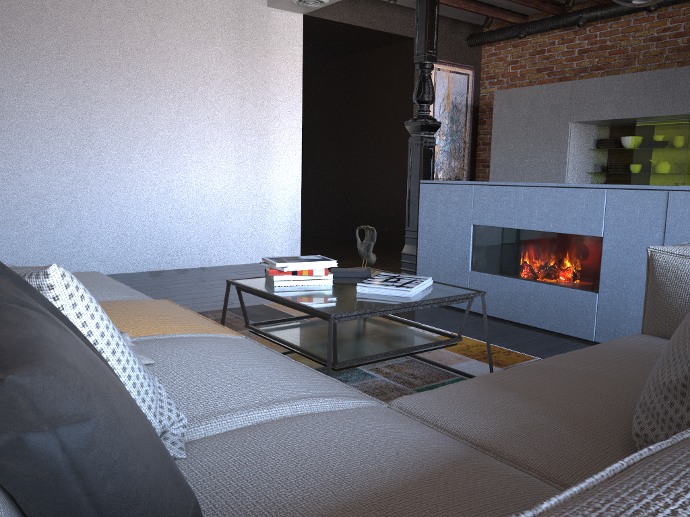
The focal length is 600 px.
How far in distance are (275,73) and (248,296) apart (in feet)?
8.32

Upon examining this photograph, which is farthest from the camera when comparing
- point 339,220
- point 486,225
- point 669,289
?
point 339,220

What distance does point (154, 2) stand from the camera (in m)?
4.97

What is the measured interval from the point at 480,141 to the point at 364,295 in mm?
5721

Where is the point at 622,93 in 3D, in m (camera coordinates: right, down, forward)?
(2.45, -1.49, 5.29)

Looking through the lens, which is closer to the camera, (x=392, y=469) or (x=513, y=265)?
(x=392, y=469)

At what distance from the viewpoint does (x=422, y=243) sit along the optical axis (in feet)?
13.6

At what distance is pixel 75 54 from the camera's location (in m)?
4.66

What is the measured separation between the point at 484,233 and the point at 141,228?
117 inches

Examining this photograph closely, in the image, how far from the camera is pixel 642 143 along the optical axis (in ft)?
18.1

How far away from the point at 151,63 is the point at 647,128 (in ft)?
14.6

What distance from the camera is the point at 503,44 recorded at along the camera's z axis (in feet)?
23.3

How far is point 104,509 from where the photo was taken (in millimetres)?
524

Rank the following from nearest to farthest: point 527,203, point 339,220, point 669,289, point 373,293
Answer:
point 669,289, point 373,293, point 527,203, point 339,220

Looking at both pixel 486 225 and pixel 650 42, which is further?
pixel 650 42

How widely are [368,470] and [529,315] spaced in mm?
2794

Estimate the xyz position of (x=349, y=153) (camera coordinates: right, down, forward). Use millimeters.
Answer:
(57, -1425, 7836)

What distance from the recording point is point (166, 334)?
5.41 feet

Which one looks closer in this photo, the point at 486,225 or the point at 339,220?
the point at 486,225

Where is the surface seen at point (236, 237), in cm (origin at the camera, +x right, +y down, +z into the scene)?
(-104, -24, 569)

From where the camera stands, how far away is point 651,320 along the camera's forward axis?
6.29 ft

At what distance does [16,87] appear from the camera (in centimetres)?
445

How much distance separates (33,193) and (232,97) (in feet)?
6.24
